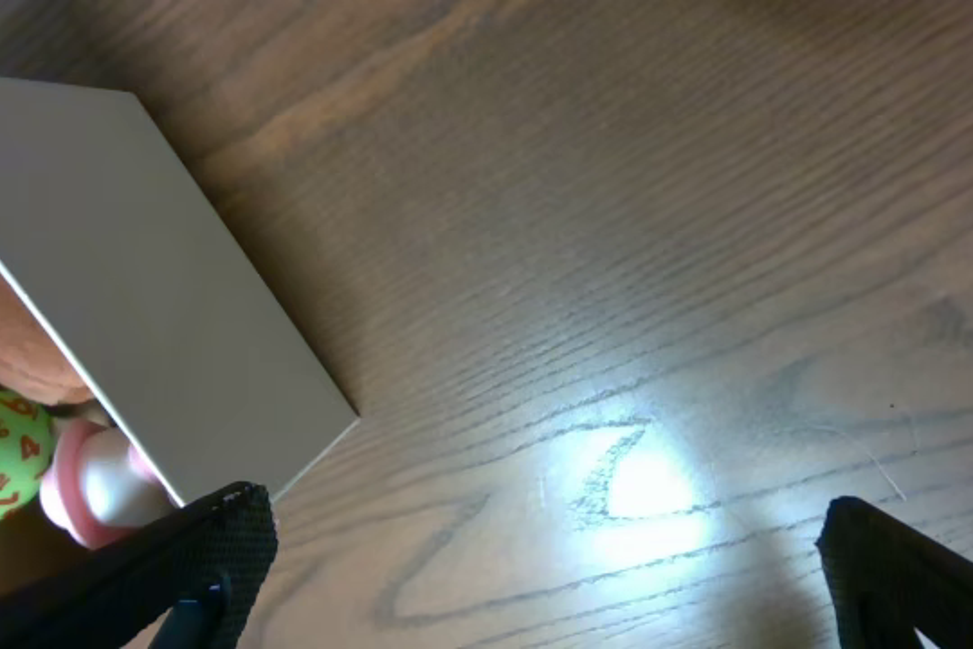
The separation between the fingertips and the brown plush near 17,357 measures 234 millimeters.
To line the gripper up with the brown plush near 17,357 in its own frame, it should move 199 millimeters to the left and 32 millimeters down.
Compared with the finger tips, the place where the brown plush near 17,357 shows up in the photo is higher.
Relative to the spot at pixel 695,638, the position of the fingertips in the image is higher.
